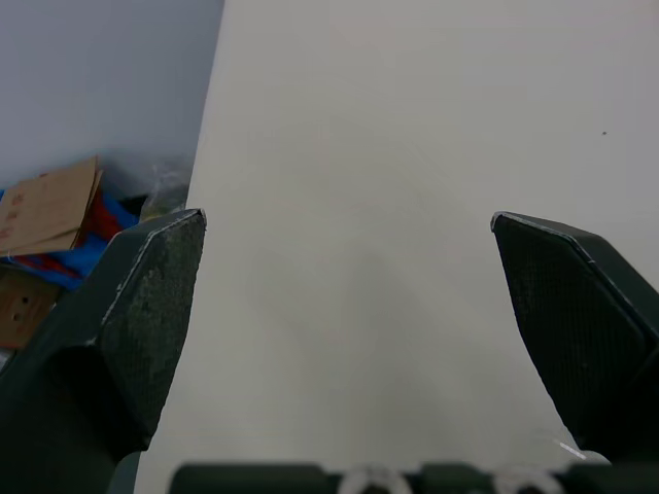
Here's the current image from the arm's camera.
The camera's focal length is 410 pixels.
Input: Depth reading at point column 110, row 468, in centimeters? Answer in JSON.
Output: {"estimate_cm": 6.3}
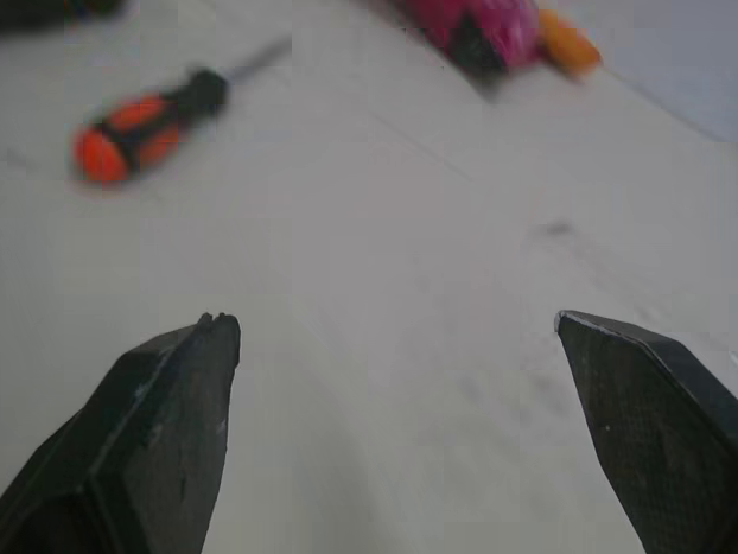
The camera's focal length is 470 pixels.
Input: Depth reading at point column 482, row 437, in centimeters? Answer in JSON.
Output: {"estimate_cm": 17.2}
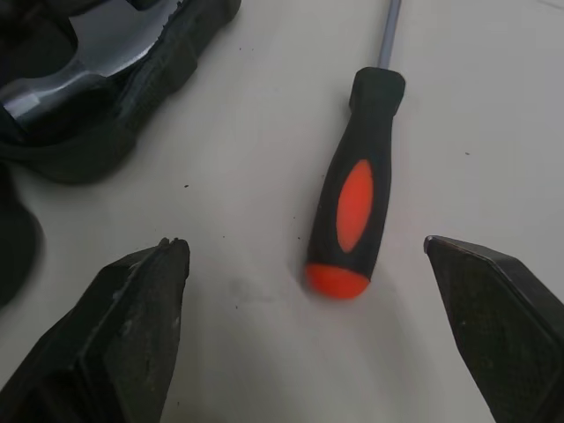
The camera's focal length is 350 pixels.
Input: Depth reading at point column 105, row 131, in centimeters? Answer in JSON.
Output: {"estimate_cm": 12.5}
